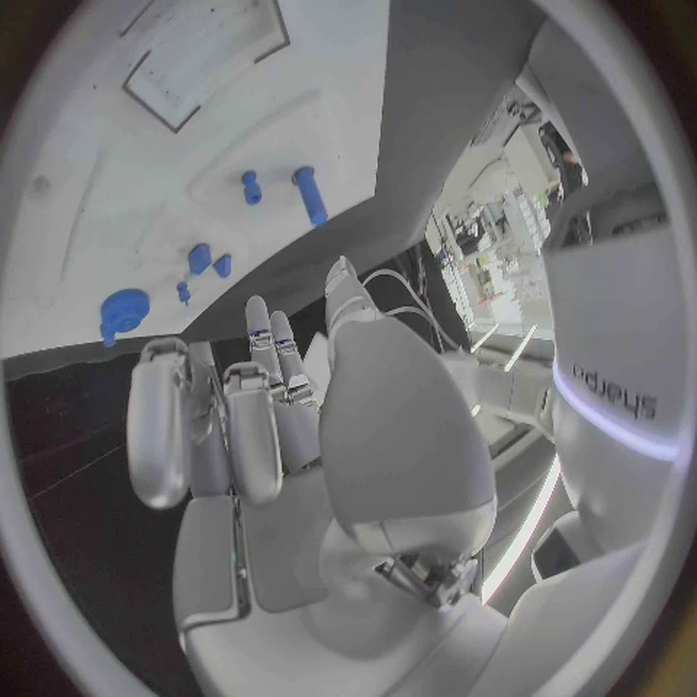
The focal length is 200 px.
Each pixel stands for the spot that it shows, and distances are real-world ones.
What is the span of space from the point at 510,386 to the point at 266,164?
49.8 cm

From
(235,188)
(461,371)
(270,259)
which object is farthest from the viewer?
(461,371)

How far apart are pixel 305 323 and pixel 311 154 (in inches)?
25.49

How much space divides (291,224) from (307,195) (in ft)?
0.28

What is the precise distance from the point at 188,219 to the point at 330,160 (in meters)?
0.14

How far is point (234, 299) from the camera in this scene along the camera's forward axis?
0.34 m

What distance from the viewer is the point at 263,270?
0.31m

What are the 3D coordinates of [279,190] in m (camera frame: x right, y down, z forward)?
(-0.061, -0.121, 0.160)

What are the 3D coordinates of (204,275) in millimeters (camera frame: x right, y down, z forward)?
(-179, -75, 210)

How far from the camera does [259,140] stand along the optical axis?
0.10 meters

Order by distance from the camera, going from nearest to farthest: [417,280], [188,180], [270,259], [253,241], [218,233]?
[188,180] → [218,233] → [253,241] → [270,259] → [417,280]

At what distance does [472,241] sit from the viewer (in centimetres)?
289.1

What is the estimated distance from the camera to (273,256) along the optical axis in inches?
11.22

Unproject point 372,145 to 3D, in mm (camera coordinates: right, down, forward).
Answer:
(32, -170, 163)

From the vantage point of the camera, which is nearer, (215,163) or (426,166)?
(215,163)

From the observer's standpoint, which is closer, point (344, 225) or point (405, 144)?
point (405, 144)

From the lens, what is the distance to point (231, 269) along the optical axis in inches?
9.43

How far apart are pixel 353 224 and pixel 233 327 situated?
1.237 ft

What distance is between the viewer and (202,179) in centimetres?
10.3

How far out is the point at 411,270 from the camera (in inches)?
29.07

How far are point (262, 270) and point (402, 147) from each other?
26.0cm

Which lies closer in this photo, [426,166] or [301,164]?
[301,164]

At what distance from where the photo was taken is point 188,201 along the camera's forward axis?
11.0 cm
